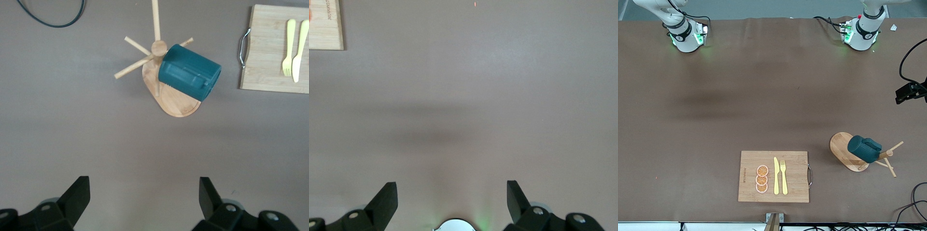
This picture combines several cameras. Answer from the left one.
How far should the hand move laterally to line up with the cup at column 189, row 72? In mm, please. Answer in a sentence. The left-right offset of the cup at column 189, row 72 with respect to the end effector is 68 mm to the right.
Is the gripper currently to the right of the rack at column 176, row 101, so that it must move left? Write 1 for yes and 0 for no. 0
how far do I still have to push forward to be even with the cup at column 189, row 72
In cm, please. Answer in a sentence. In the gripper's forward direction, the gap from the tips to the cup at column 189, row 72 measures 17.0 cm.
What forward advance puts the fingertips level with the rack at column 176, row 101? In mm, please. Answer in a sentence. To be level with the rack at column 176, row 101, the gripper must still advance 427 mm.
